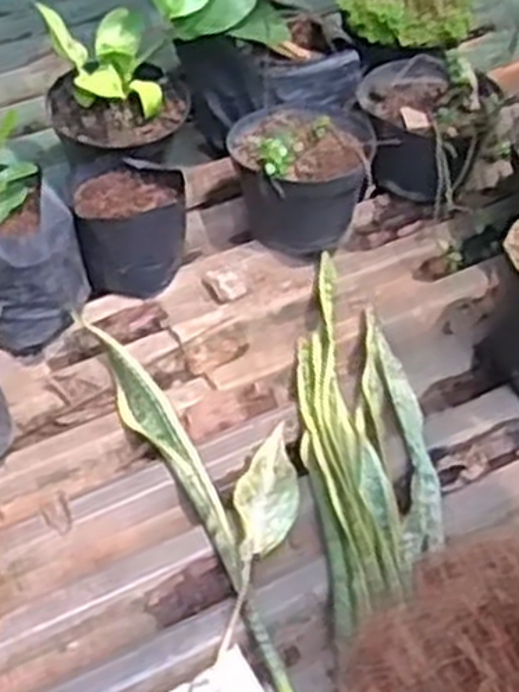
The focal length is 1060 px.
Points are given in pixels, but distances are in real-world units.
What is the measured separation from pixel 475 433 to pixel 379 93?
0.470m

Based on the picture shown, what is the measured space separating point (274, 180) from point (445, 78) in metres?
0.298

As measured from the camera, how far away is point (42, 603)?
0.949 metres

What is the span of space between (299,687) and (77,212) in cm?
55.6

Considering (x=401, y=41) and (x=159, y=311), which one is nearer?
(x=159, y=311)

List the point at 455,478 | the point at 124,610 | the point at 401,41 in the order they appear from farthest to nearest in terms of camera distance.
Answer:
1. the point at 401,41
2. the point at 455,478
3. the point at 124,610

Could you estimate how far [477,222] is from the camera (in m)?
1.237

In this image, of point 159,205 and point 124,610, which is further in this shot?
point 159,205

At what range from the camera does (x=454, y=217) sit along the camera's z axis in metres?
1.248

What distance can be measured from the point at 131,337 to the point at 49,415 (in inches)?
5.66

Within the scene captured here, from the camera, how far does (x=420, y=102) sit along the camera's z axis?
132.7 centimetres

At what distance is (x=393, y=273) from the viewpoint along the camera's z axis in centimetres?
127.1

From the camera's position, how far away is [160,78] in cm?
130.5

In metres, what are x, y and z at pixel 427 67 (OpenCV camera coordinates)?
(0.211, -0.350, 1.332)

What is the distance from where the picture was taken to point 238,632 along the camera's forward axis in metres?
0.940

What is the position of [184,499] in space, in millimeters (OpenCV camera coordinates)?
(-73, 145, 1028)

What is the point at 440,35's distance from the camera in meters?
1.331

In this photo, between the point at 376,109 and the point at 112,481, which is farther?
the point at 376,109

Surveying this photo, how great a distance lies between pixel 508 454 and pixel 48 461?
456 mm

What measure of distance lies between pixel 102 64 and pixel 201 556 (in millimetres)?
574

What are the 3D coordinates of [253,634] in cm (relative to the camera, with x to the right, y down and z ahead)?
(-0.6, 24.4, 93.6)

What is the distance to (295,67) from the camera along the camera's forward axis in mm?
1338

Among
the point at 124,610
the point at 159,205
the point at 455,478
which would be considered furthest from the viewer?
the point at 159,205
